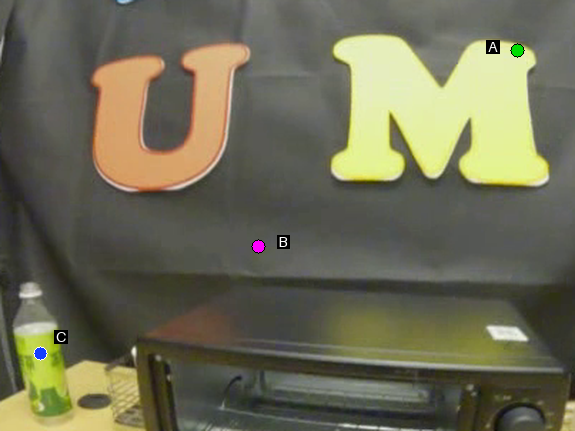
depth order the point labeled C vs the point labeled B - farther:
point labeled B
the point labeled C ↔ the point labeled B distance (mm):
367
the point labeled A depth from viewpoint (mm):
704
